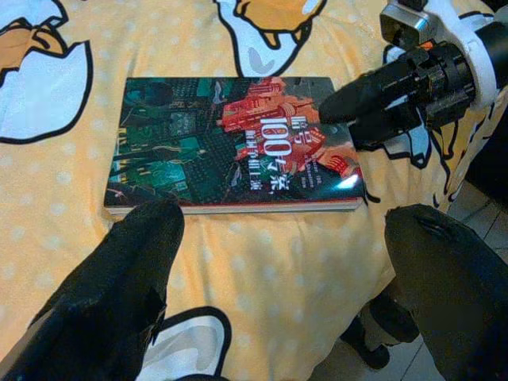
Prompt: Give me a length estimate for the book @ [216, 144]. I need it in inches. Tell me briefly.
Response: From one end to the other, the book @ [216, 144] is roughly 8.0 in.

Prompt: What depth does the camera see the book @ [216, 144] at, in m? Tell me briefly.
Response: The depth of the book @ [216, 144] is 0.275 m.

